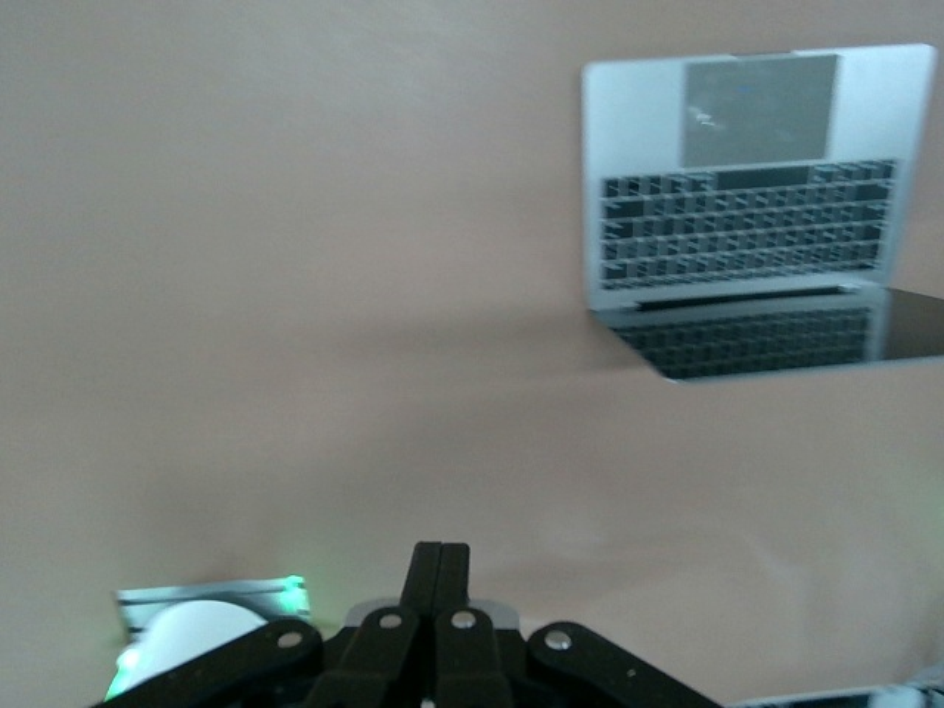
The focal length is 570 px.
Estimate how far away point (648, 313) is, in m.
0.529
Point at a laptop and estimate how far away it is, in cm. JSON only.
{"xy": [748, 177], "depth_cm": 50.7}
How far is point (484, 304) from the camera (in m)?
0.532
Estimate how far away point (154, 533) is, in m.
0.583
